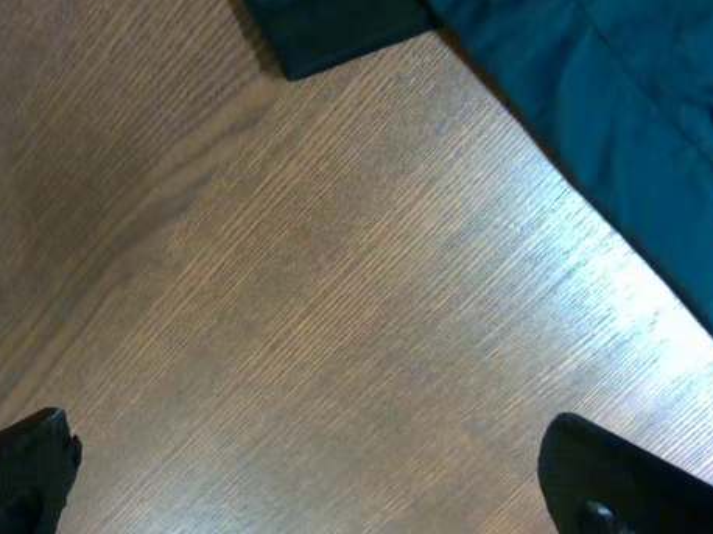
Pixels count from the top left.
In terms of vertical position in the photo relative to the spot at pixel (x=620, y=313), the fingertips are further down.
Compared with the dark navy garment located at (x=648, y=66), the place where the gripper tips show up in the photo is lower.
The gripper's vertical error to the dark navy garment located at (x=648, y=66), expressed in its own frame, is 5.5 cm up.
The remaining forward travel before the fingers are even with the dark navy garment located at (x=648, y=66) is 15.5 cm.
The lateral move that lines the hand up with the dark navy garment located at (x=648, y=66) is 14.4 cm right.
